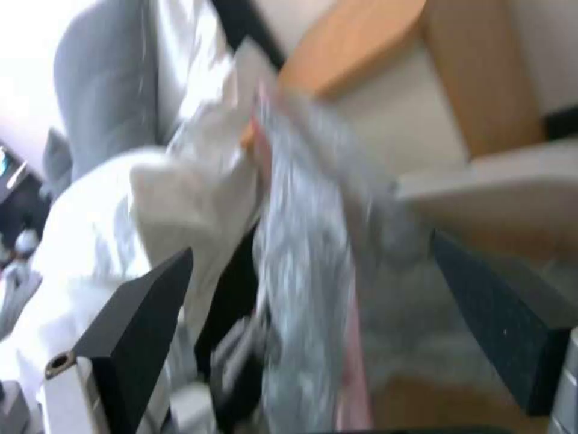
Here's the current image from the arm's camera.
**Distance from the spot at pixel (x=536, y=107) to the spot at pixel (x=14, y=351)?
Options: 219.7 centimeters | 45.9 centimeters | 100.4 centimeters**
100.4 centimeters

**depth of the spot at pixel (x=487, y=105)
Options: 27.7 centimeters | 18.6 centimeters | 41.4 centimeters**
41.4 centimeters

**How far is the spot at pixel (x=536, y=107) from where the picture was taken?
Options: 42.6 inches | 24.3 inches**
24.3 inches

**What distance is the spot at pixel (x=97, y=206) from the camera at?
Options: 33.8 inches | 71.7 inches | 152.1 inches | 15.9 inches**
15.9 inches

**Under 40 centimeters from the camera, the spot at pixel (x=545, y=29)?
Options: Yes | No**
No

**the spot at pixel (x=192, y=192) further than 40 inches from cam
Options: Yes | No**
No

